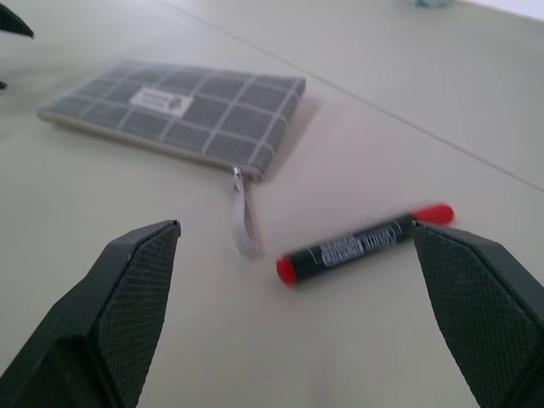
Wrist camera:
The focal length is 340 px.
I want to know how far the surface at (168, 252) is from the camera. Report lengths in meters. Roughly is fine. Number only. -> 0.09
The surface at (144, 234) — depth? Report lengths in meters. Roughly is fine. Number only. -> 0.08
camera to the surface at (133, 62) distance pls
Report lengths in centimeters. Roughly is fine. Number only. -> 37
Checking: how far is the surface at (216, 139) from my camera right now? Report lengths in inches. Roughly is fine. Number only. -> 11
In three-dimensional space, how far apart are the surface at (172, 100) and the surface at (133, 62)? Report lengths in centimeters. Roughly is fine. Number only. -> 11
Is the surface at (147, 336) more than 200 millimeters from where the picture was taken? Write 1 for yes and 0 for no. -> 0
